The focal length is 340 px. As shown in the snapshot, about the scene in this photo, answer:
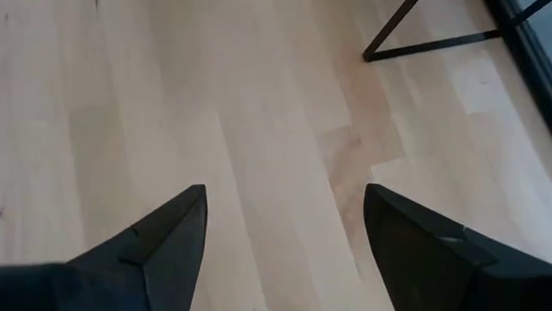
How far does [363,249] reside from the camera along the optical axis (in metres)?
0.34

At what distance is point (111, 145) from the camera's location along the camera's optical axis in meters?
0.31

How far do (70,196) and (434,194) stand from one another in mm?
363

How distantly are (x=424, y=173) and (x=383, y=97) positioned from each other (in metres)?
0.09

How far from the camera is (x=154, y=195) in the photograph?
308 mm

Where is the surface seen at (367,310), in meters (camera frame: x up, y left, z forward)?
(-0.145, -0.086, 0.324)

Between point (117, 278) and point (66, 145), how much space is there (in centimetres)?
30.7

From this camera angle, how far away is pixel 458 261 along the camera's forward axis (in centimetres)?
6.9

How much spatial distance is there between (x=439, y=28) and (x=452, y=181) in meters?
0.20

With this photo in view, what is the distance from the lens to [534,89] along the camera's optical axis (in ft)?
1.41

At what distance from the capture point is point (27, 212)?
0.28 metres

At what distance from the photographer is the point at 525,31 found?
0.43 meters

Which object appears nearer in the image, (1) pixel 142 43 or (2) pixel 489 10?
(1) pixel 142 43

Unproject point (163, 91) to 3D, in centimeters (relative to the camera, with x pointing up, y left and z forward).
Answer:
(6.5, 11.5, 33.4)

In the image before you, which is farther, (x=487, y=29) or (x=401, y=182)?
(x=487, y=29)

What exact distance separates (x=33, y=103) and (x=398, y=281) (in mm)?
350

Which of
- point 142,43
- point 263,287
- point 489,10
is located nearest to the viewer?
point 263,287

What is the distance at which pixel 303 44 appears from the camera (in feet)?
1.25

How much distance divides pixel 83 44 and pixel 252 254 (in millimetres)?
271

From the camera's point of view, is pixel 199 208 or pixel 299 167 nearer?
pixel 199 208

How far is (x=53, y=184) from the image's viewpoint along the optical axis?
291 mm

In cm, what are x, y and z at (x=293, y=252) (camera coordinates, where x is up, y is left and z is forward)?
(-9.2, -1.6, 32.2)

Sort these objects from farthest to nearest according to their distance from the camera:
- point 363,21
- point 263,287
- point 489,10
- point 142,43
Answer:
point 489,10, point 363,21, point 142,43, point 263,287
